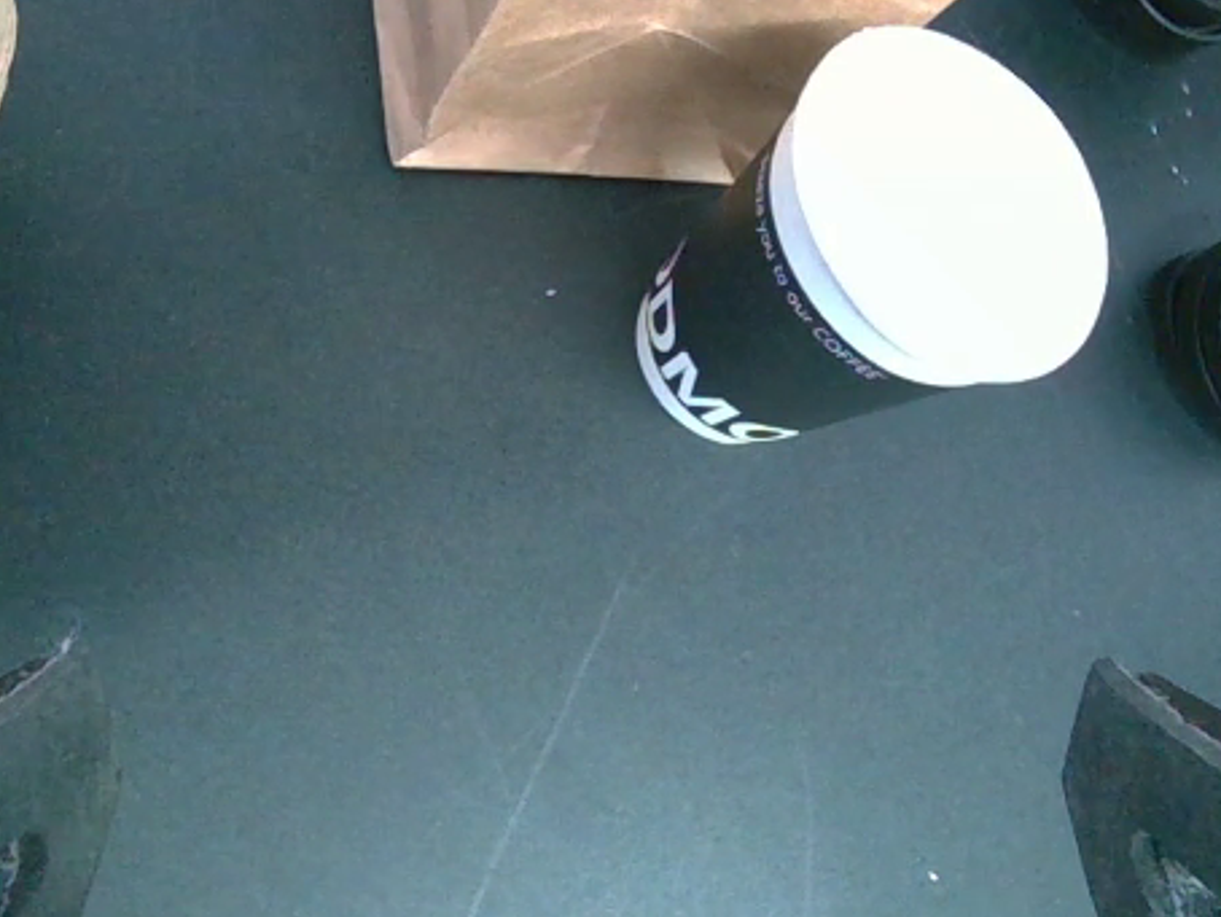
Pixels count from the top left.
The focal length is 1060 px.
1. In the picture, is moving to the cup from the centre a move away from or towards the right edge?
towards
2. In an unaltered print of this photo, which half, left or right, should you tell a friend to check for the cup?
right
3. If you had to point to where the lid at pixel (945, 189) is, would you point left or right of centre?
right
